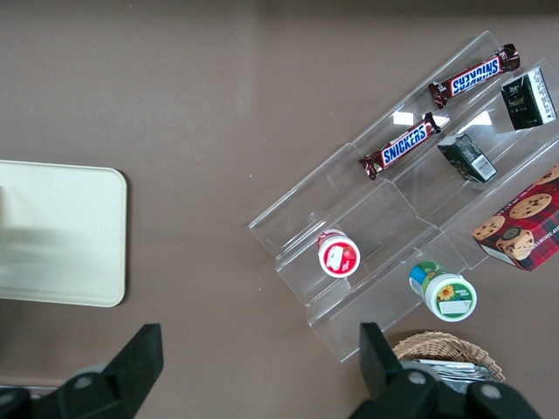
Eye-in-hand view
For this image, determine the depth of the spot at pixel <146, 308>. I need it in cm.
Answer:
64.9 cm
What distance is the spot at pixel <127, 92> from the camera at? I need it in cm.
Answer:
60.0 cm
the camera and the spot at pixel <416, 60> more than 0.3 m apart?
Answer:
Yes
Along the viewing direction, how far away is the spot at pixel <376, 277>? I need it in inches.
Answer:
21.6 in
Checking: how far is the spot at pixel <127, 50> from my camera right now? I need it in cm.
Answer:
59.1 cm
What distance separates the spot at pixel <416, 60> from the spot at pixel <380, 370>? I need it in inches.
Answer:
22.8 in
